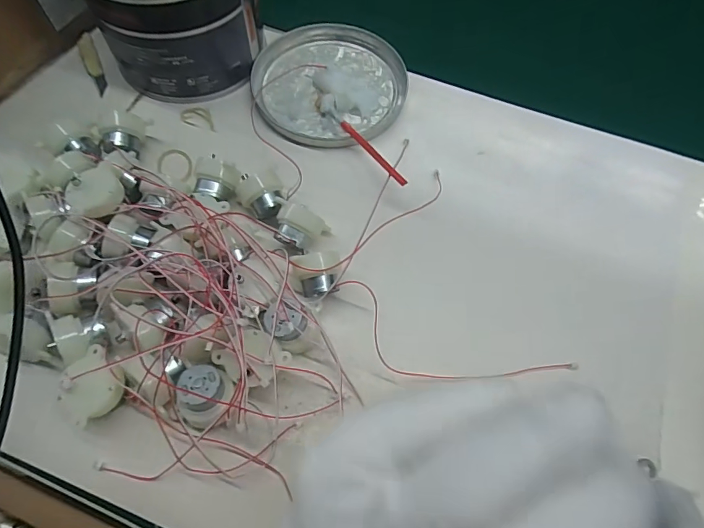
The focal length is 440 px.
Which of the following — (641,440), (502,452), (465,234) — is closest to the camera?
(502,452)

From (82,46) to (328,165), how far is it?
0.249m

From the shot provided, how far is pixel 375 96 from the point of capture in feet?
1.233

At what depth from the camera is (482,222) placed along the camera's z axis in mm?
332

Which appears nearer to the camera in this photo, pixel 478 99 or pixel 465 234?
pixel 465 234

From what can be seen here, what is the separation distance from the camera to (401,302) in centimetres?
30.3

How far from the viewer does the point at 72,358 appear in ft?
0.808

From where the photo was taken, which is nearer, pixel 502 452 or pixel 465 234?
pixel 502 452

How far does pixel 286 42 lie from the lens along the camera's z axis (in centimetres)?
39.2

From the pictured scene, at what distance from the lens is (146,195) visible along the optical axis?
0.302 m

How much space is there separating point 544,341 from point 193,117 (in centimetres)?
31.6

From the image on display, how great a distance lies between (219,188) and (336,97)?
0.126m

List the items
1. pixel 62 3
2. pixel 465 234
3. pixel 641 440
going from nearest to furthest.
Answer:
pixel 641 440
pixel 465 234
pixel 62 3

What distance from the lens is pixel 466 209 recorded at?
1.091 feet

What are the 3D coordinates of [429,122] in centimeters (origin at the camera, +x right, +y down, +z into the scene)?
(6.4, -11.7, 36.3)

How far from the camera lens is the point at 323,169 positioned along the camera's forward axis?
34.2 centimetres

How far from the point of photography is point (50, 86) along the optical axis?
1.213ft

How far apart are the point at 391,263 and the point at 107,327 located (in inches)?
7.26

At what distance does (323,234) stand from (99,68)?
0.845 ft

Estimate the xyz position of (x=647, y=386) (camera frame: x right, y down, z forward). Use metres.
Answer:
(0.190, 0.079, 0.282)

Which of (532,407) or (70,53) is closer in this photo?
(532,407)

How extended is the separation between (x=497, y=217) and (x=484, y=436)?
0.244 meters

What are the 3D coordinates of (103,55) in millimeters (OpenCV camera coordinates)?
(-218, -183, 385)
